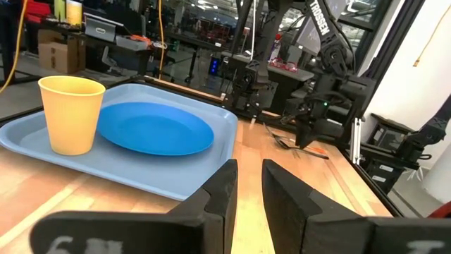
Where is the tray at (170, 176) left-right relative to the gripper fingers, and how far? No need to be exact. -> left: 11 cm
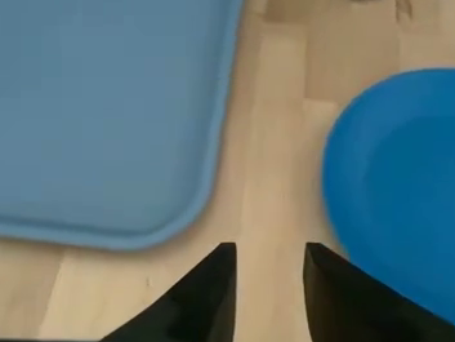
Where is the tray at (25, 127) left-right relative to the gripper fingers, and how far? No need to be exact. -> left: 21 cm
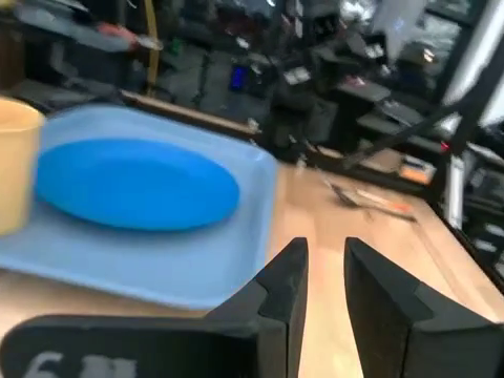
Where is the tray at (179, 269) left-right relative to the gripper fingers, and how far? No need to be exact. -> left: 13 cm
